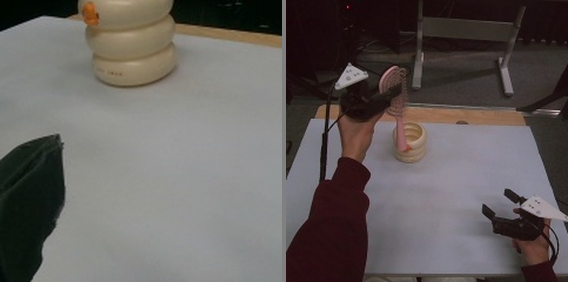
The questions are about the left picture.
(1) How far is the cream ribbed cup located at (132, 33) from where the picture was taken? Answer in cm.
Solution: The cream ribbed cup located at (132, 33) lies at roughly 33.4 centimetres from the camera.
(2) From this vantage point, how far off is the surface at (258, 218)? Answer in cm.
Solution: From the lens, the surface at (258, 218) is about 20.3 centimetres away.
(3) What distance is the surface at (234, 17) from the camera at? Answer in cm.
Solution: In this image, the depth of the surface at (234, 17) is roughly 185.8 centimetres.
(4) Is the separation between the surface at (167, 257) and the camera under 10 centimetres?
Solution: No
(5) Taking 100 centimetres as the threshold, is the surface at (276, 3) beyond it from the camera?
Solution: Yes
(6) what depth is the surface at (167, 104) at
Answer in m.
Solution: From the lens, the surface at (167, 104) is about 0.332 metres away.
